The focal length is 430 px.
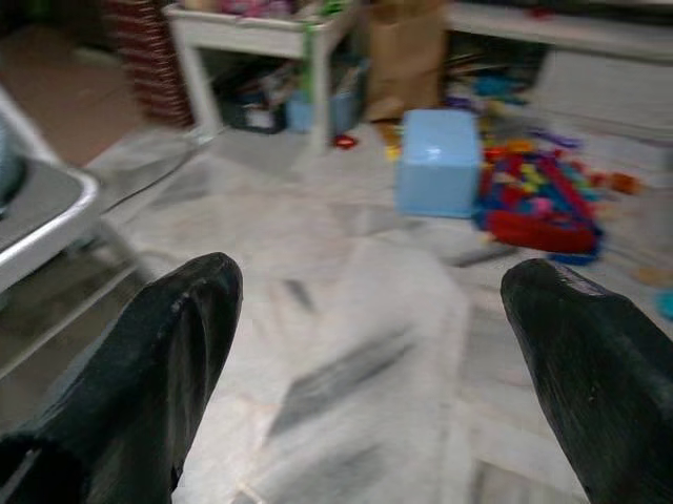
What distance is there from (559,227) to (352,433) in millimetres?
745

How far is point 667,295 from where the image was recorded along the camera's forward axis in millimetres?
996

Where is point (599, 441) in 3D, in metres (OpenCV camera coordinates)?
(0.042, 0.031, 0.067)

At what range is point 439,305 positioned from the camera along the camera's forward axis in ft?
3.231

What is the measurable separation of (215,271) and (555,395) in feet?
0.231

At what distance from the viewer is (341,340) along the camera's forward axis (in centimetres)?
93.2

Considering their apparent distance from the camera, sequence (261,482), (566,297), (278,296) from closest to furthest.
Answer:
(566,297) < (261,482) < (278,296)

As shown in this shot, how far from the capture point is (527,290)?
0.291ft

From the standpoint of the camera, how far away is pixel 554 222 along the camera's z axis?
1131 mm

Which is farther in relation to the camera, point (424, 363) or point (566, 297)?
point (424, 363)

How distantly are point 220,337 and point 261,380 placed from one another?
0.839m

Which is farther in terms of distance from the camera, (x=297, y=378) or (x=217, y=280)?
(x=297, y=378)

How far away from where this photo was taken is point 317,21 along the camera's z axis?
1.120 m

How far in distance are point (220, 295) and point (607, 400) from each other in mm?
70

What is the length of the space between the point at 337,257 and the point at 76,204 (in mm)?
606

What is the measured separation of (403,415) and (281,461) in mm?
249

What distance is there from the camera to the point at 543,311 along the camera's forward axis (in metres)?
0.082

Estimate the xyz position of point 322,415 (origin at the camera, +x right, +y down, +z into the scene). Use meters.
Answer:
(-0.029, 0.331, 0.833)

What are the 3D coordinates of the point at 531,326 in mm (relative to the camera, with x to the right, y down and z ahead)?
(40, 16, 87)

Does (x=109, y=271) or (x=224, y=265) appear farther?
(x=109, y=271)

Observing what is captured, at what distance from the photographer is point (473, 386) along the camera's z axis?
33.96 inches

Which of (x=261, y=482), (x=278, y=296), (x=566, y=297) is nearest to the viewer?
(x=566, y=297)

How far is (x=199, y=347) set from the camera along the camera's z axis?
76 millimetres
